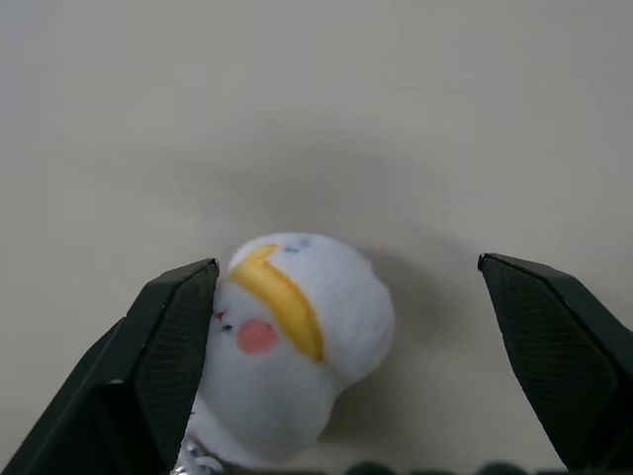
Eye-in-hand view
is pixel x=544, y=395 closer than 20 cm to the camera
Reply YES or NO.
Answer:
YES
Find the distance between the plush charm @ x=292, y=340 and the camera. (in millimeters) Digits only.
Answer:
90
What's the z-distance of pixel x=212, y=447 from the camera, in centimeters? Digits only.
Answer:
9.3
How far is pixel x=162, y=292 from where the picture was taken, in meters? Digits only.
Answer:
0.075
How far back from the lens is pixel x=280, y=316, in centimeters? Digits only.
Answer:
9.2
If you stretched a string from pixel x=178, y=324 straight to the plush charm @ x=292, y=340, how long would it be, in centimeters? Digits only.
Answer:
2.8
